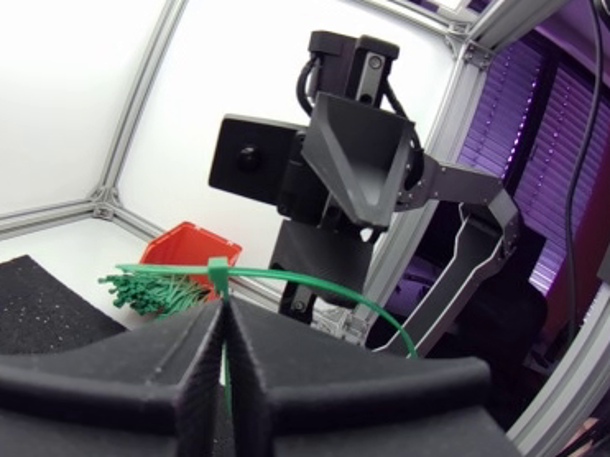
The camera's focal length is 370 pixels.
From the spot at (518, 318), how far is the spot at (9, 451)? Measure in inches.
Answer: Approximately 63 inches.
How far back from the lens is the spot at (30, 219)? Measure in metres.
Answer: 0.62 metres, roughly.
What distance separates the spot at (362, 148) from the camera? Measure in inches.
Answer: Approximately 7 inches.
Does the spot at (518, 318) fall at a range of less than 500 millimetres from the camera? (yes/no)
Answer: no
